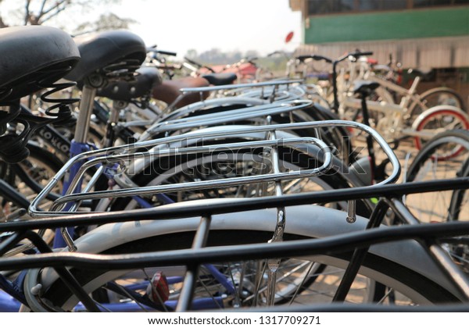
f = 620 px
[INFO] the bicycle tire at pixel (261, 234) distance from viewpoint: 25.3 in
